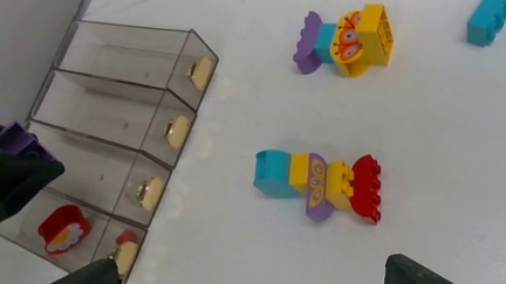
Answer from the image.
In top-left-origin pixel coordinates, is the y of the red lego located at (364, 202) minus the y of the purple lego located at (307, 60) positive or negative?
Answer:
positive
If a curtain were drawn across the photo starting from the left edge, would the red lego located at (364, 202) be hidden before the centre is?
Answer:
no
